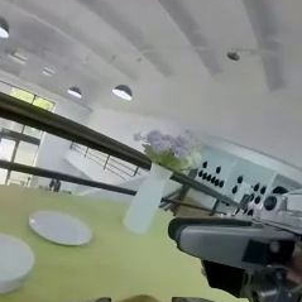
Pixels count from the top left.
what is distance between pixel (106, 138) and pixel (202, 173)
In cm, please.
About 533.4 centimetres apart.
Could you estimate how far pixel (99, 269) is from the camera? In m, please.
0.309 metres from the camera.
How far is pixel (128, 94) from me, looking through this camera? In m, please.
Depth: 5.041 metres.
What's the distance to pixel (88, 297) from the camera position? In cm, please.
22.6 centimetres from the camera.
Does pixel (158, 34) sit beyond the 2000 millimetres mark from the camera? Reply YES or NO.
YES.
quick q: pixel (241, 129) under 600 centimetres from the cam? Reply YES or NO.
YES.
